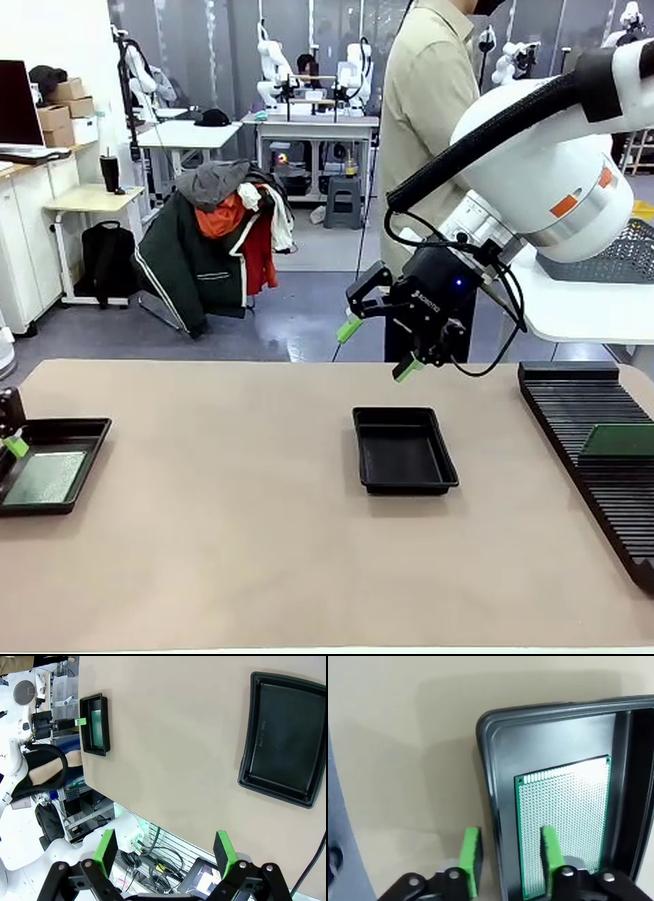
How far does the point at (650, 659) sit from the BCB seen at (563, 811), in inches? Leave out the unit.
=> 5.5
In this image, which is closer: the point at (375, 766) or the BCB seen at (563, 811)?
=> point at (375, 766)
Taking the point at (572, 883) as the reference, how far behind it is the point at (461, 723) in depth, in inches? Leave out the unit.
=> 1.8
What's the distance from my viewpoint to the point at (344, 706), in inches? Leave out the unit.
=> 5.0
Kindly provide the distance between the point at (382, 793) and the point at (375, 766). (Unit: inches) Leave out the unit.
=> 0.7
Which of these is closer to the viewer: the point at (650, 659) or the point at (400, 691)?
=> point at (400, 691)
